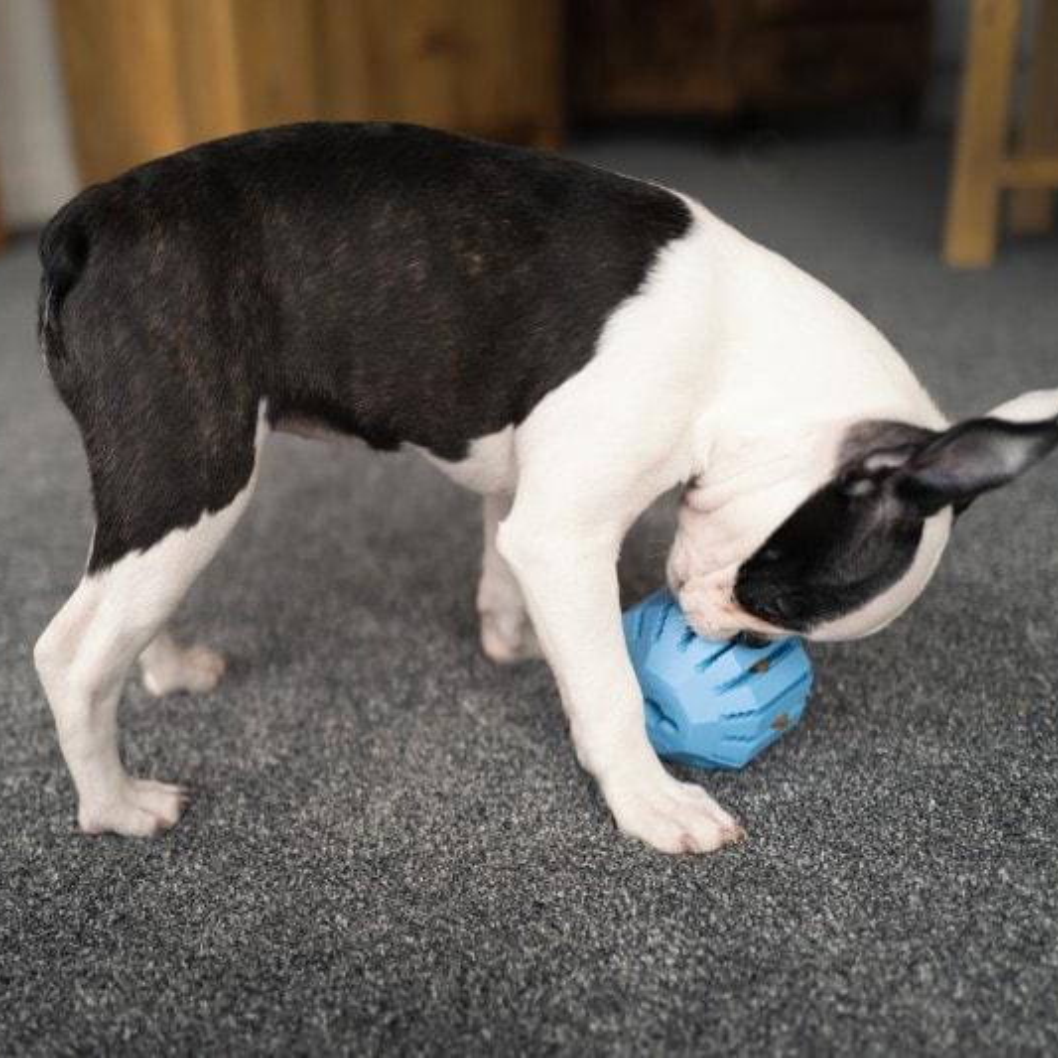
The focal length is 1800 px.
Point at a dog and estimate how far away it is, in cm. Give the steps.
Position in the image: (503, 401)
Endpoints: (50, 370), (1051, 449)
Size in the image = sqrt((1051 - 50)**2 + (449 - 370)**2) = 1004 px
Actual size ~ 40.8 cm
Depth = focal length * actual size / size in the image = 1800 * 40.8 / 1004 = 73.1 cm
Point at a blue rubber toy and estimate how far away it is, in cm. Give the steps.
Position in the image: (713, 687)
Endpoints: (624, 638), (791, 727)
Size in the image = sqrt((791 - 624)**2 + (727 - 638)**2) = 189 px
Actual size ~ 8.0 cm
Depth = focal length * actual size / size in the image = 1800 * 8.0 / 189 = 76.2 cm
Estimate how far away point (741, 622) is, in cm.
74.8
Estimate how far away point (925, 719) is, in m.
0.807
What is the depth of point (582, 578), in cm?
72.5
